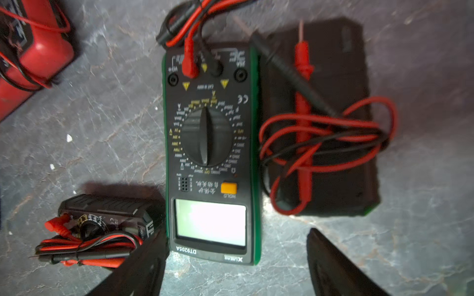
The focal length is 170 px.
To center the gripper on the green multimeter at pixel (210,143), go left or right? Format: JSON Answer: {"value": "left"}
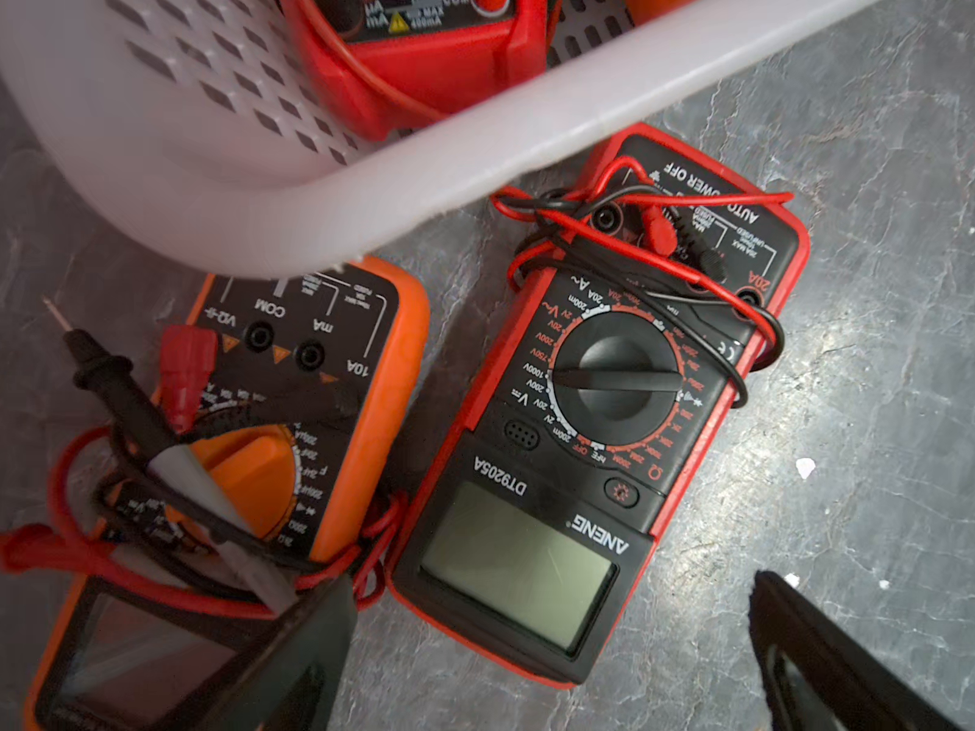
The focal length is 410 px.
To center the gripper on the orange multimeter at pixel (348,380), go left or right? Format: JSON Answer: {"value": "left"}
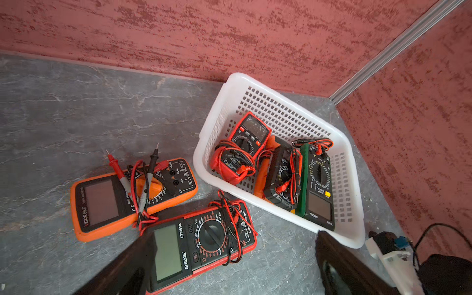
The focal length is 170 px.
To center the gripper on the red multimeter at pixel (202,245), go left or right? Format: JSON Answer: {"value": "left"}
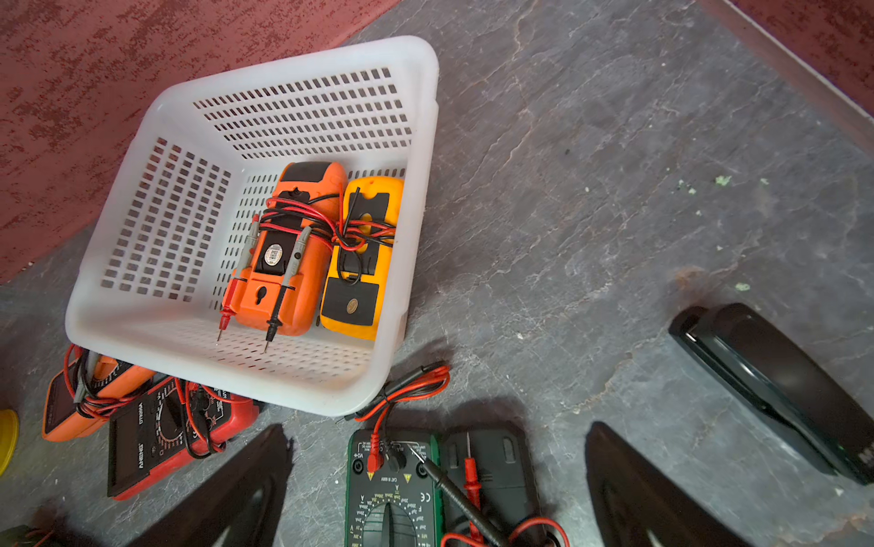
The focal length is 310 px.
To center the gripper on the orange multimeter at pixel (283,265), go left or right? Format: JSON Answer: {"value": "left"}
